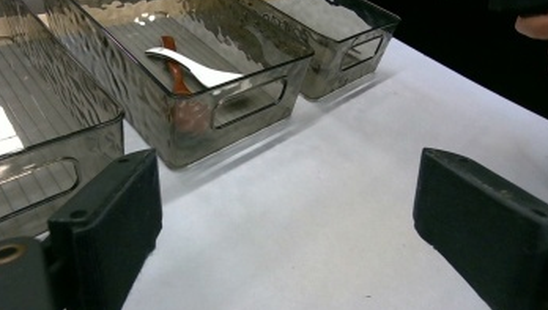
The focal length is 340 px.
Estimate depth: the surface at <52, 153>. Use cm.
18.0
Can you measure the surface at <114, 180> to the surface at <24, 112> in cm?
27.2
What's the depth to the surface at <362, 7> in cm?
45.8
